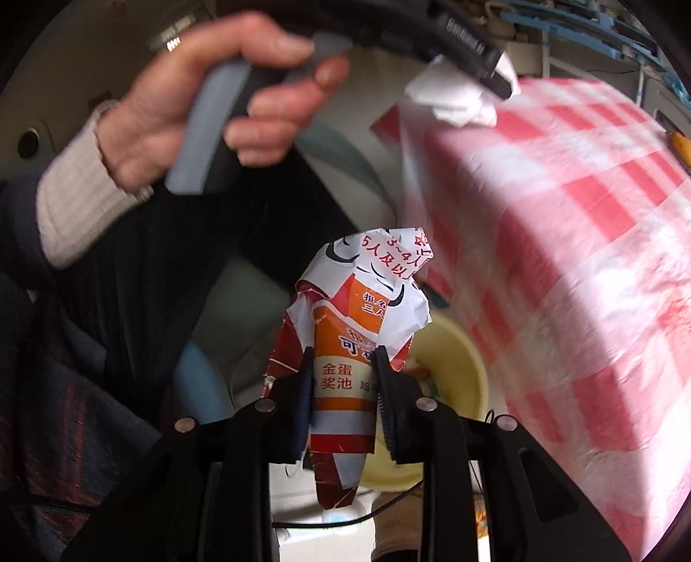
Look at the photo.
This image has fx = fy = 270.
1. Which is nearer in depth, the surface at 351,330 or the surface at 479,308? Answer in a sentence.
Of the two, the surface at 351,330 and the surface at 479,308, the one nearest the camera is the surface at 351,330.
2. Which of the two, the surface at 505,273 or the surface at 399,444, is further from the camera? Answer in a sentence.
Between the surface at 505,273 and the surface at 399,444, the one lying at greater depth is the surface at 505,273.
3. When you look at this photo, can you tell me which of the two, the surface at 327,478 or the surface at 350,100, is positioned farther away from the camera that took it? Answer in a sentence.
In this photo, of the surface at 327,478 and the surface at 350,100, the more distant one is the surface at 350,100.
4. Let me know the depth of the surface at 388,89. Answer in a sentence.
The estimated depth of the surface at 388,89 from the camera is 122.0 centimeters.
